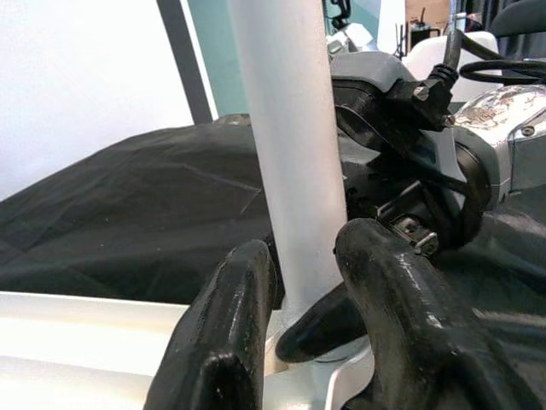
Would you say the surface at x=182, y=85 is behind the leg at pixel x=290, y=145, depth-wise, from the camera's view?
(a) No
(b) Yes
b
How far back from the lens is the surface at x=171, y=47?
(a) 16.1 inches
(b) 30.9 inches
b
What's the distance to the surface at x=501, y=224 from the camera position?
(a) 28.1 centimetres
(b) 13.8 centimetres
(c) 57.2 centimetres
a
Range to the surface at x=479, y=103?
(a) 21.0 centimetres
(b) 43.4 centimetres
a
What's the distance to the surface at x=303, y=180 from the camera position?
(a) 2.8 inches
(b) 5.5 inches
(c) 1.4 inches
b
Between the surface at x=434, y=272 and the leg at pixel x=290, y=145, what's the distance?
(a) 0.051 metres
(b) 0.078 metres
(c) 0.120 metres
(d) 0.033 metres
b
